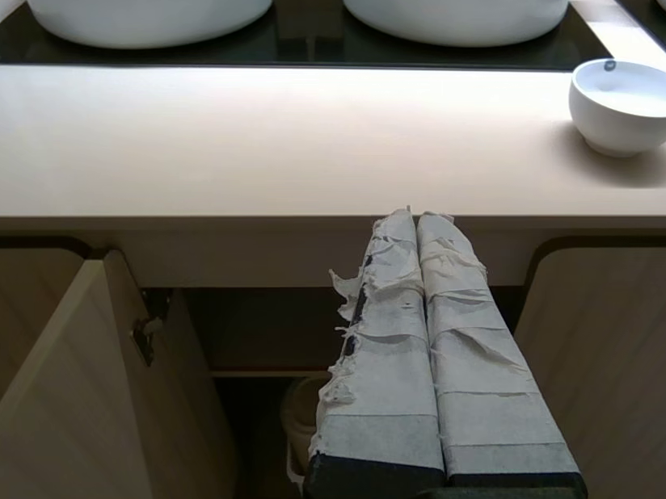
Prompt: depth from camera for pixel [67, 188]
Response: Measured from the camera, pixel [67, 188] is 48.3 centimeters away.

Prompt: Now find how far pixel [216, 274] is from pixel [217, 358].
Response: A straight line from pixel [217, 358] to pixel [216, 274] would be 36.7 centimeters long.

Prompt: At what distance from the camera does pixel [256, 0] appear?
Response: From where the picture was taken, pixel [256, 0] is about 68.4 centimeters away.

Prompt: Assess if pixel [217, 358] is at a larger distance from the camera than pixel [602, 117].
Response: yep

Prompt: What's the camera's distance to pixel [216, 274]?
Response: Pixel [216, 274] sits 50.7 centimeters from the camera.

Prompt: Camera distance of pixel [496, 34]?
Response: The camera's distance to pixel [496, 34] comes out to 64.5 centimeters.

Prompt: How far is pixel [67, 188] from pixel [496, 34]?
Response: The segment joining pixel [67, 188] and pixel [496, 34] has a length of 51.1 centimeters.

